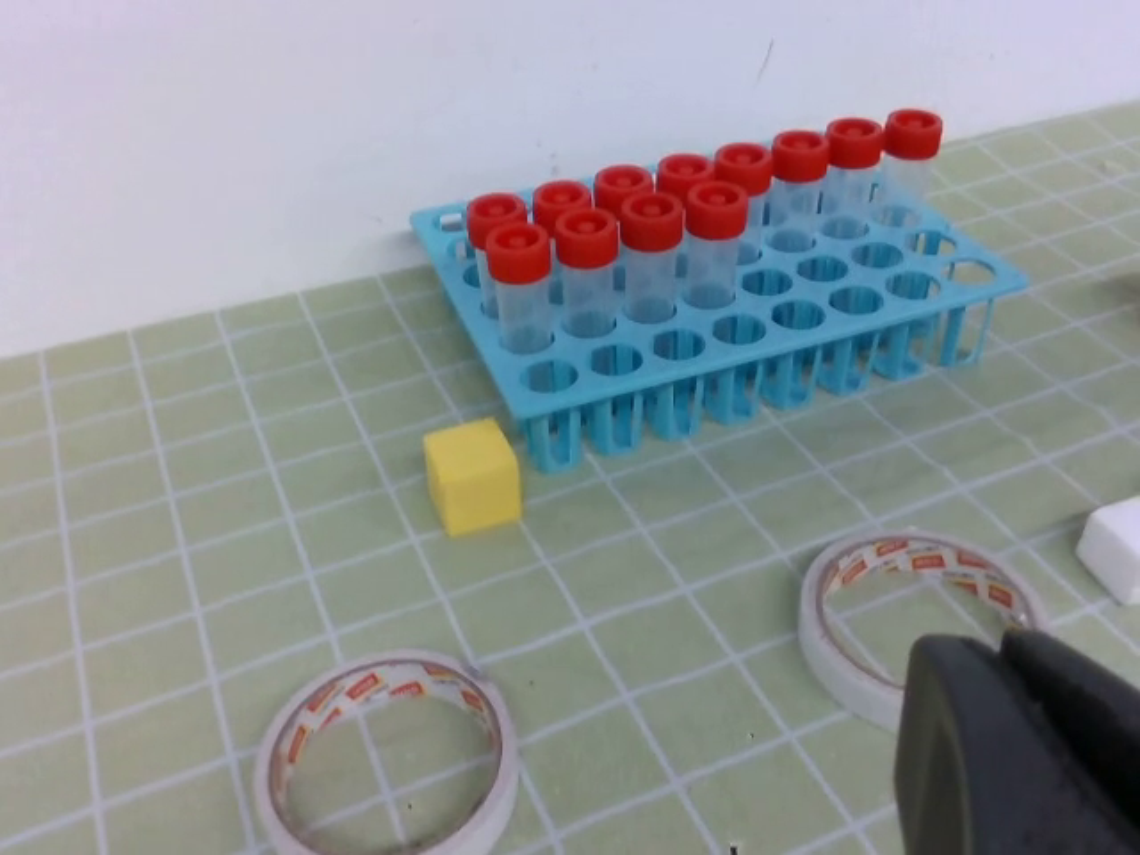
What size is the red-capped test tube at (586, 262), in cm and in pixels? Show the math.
Actual size ≈ 6.6 cm
Endpoints: (586, 209), (586, 337)
Size in pixels = 337 - 209 = 128 px
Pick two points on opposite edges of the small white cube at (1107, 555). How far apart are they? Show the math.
Actual size ≈ 3.7 cm
Endpoints: (1107, 506), (1107, 590)
Size in pixels = 590 - 506 = 84 px
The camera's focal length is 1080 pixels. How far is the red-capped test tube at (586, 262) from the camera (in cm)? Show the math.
Distance from the camera = focal length * actual size / size in pixels = 1080 * 6.6 / 128 = 55.7 cm
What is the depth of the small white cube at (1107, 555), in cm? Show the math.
Distance from the camera = focal length * actual size / size in pixels = 1080 * 3.7 / 84 = 47.6 cm
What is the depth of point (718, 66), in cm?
72.2
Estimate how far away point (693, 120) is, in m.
0.742
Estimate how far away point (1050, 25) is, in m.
0.805
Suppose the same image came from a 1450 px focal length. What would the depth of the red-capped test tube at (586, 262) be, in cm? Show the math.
Distance from the camera = focal length * actual size / size in pixels = 1450 * 6.6 / 128 = 74.8 cm
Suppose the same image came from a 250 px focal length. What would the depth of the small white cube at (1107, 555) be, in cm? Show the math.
Distance from the camera = focal length * actual size / size in pixels = 250 * 3.7 / 84 = 11.0 cm
